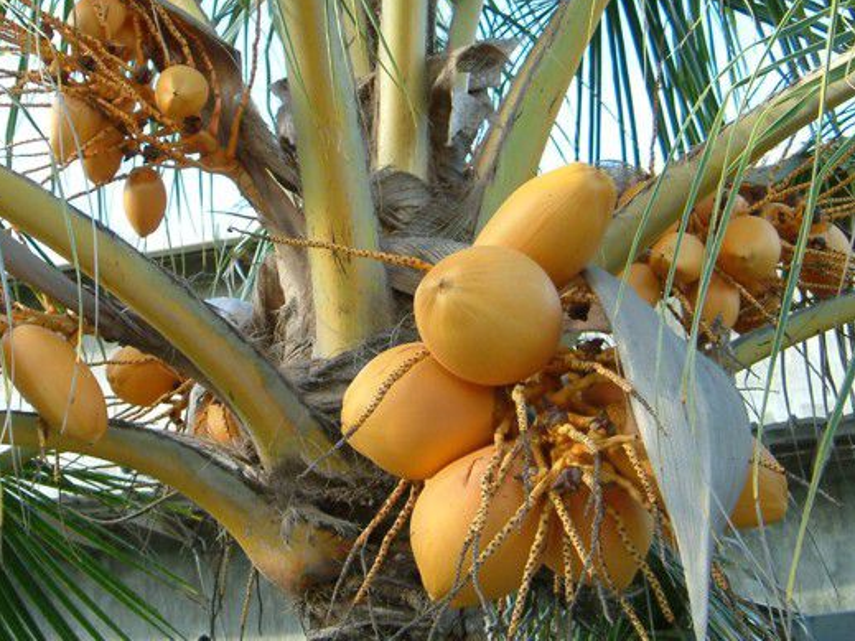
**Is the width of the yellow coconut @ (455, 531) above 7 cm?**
yes

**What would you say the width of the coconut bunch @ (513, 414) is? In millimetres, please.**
518 mm

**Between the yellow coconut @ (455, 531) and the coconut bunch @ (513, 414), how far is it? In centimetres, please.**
18.4 cm

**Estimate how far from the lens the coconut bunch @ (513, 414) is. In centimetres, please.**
282.7 cm

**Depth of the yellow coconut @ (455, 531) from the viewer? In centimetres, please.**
273.4 cm

